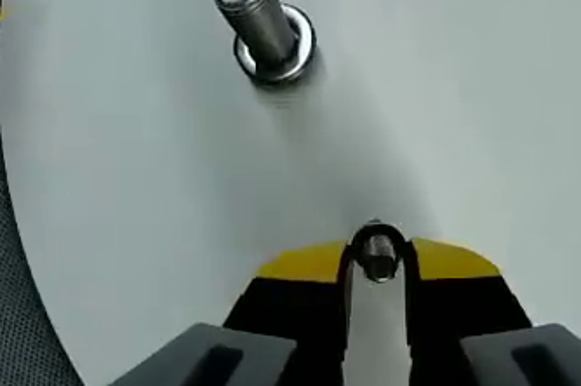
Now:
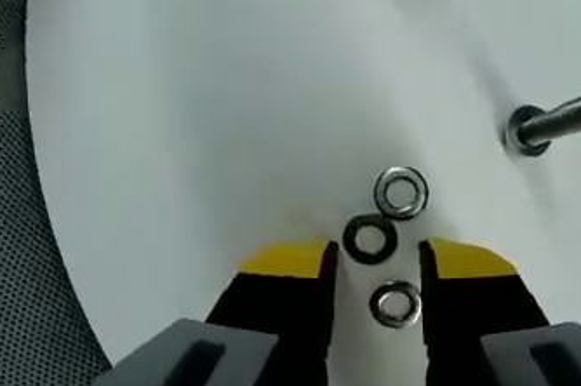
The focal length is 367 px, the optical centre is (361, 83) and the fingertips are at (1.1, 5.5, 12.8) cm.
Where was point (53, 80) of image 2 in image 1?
[27, 169]
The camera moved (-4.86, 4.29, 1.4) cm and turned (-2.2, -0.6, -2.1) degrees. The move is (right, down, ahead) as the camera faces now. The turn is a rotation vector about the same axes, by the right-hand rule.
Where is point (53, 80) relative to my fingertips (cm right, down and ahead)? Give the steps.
In image 1: (27, 169)
Lens distortion: too large to triangulate
Depth ≈ 14.4 cm
Right of the camera ≈ -16.4 cm
Down from the camera ≈ -0.1 cm
From the fingertips = (right, down, depth) − fingertips = (-16.4, -0.1, 14.4) − (1.1, 5.5, 12.8) = (-17.5, -5.6, 1.6) cm
If I closed now, would that point be between the fingertips? no
